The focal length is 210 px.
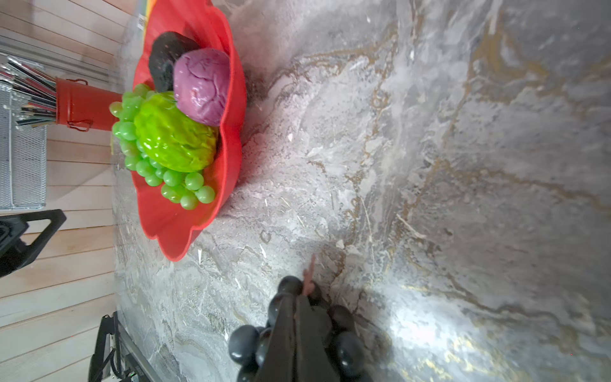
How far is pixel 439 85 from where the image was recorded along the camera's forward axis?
111mm

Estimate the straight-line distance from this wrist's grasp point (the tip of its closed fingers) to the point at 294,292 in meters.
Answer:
0.05

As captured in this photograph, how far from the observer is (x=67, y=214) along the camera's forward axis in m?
0.60

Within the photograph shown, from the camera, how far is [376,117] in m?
0.13

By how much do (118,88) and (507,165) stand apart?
78.5cm

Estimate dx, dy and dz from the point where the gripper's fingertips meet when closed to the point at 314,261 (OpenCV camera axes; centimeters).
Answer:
(1.5, 0.2, 6.9)

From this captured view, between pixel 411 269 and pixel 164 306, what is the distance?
41.7cm

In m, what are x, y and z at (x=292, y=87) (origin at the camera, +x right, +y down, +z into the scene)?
(-0.001, -0.077, 0.176)

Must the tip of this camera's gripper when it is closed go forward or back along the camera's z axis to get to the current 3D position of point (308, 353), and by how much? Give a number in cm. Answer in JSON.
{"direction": "back", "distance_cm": 3.1}

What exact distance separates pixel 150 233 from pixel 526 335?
0.32 metres

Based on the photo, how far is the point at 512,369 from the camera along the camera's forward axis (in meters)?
0.10

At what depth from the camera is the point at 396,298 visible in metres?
0.13

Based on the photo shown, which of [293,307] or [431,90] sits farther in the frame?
[431,90]

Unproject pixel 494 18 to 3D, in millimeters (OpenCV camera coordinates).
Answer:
(92, -72, 97)

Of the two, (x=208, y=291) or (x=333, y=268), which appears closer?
(x=333, y=268)

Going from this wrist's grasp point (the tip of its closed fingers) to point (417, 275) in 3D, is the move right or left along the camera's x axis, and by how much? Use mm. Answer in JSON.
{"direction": "right", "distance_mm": 68}

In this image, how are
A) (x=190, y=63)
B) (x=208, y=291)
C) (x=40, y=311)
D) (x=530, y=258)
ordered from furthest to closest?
1. (x=40, y=311)
2. (x=208, y=291)
3. (x=190, y=63)
4. (x=530, y=258)

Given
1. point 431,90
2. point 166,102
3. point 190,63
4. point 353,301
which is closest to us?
point 431,90

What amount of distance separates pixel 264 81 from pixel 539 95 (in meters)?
0.18

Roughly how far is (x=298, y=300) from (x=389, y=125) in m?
0.10

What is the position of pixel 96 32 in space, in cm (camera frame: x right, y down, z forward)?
(-50.2, -37.1, 54.3)

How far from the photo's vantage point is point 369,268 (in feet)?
0.45

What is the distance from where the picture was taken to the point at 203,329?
0.28 meters

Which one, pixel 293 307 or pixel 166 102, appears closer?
pixel 293 307

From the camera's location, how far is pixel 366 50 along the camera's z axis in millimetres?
136

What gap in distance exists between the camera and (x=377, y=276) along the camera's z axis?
0.13 metres

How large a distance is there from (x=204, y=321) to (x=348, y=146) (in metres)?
0.28
